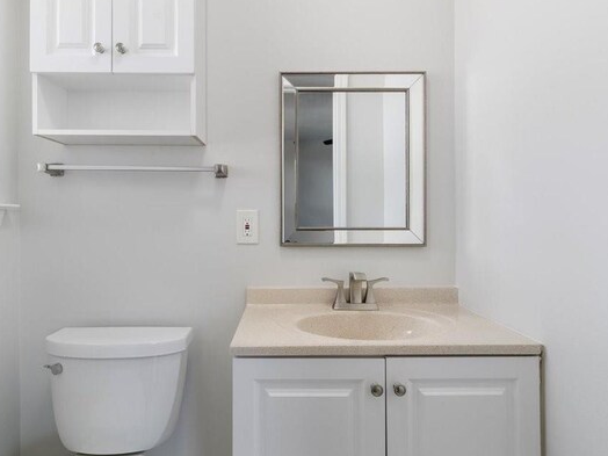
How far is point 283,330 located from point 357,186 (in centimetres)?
63

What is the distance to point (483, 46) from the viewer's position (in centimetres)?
140

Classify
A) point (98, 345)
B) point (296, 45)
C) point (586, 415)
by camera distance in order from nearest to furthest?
point (586, 415)
point (98, 345)
point (296, 45)

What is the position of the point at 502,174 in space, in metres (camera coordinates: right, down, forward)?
(0.58, -0.16, 1.29)

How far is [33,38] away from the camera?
1306mm

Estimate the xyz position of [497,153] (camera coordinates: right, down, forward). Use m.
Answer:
(0.58, -0.23, 1.32)

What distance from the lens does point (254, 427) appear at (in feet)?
3.58

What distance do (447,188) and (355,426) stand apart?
0.93 metres

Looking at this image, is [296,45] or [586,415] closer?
[586,415]

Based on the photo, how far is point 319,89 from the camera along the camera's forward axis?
1573 millimetres

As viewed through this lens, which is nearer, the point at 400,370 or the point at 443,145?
the point at 400,370

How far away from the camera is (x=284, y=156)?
158 centimetres

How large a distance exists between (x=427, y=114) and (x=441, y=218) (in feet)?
1.30

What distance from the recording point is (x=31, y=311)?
1556mm

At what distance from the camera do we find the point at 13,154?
1.51 m

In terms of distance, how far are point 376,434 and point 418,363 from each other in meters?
0.21

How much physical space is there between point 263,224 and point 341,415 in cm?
73

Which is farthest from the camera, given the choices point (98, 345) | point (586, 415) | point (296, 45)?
point (296, 45)

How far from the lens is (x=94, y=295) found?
1564 mm

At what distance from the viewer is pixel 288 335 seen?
119 centimetres

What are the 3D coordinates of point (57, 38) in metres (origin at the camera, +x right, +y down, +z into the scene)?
(-0.79, -0.61, 1.31)

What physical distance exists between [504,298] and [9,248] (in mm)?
1663

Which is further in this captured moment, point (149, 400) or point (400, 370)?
point (149, 400)
